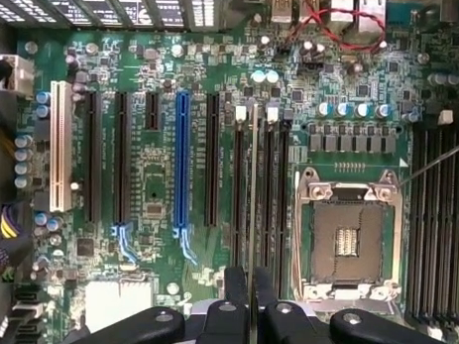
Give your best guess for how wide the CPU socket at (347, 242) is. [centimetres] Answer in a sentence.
The width of the CPU socket at (347, 242) is 7.6 centimetres.
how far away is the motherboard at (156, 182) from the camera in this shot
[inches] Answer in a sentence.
The depth of the motherboard at (156, 182) is 10.5 inches.
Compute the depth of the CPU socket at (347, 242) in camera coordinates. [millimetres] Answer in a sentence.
Looking through the camera, the CPU socket at (347, 242) is about 270 millimetres away.
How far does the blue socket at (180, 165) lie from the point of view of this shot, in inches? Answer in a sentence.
In camera coordinates, the blue socket at (180, 165) has a depth of 10.1 inches.
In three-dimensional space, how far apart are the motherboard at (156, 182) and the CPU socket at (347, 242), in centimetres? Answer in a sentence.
The CPU socket at (347, 242) lies at a distance from the motherboard at (156, 182) of about 13.8 centimetres.
